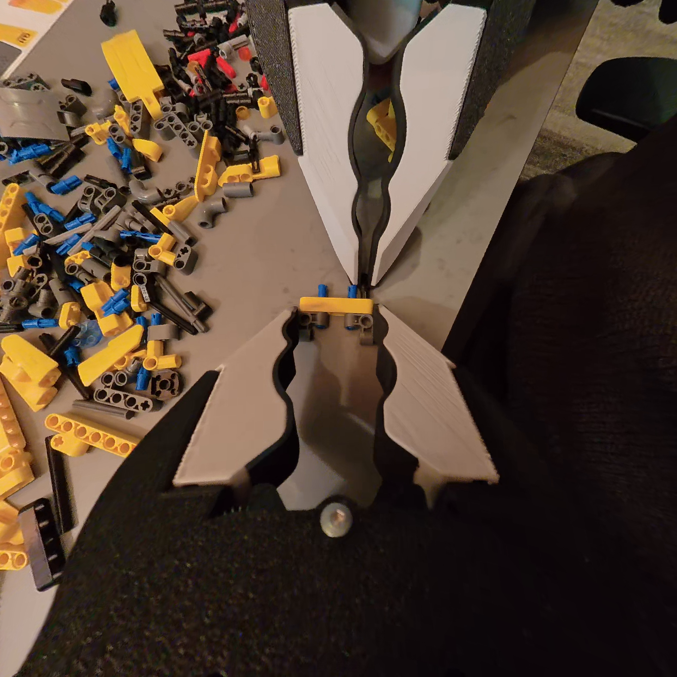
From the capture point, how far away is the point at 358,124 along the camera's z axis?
0.180 m

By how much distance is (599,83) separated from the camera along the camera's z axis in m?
0.280

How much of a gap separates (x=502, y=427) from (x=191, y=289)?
0.532 ft

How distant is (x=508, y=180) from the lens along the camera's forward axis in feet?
0.552

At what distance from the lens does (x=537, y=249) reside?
236 millimetres

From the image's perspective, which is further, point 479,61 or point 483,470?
point 479,61

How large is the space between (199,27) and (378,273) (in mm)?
212

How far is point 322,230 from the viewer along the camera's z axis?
0.546 feet

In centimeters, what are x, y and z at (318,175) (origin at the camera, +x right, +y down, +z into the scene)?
(-0.8, -6.8, 11.9)

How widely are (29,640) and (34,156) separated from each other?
258 mm

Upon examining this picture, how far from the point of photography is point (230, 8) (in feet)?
0.626

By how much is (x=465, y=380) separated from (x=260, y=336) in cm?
7.4

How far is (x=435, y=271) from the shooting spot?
15.9 cm

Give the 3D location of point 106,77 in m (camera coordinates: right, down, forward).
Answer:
(-0.158, -0.178, 0.193)

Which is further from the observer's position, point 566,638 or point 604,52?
point 604,52

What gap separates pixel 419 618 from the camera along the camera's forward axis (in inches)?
1.61

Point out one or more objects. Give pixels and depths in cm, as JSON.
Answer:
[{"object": "thin black pin", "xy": [363, 289], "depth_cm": 15.6}, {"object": "short yellow beam", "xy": [335, 305], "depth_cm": 14.7}, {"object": "black chair", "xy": [622, 99], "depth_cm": 27.3}]

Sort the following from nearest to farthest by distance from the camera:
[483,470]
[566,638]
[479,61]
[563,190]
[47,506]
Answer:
[566,638] → [483,470] → [479,61] → [47,506] → [563,190]
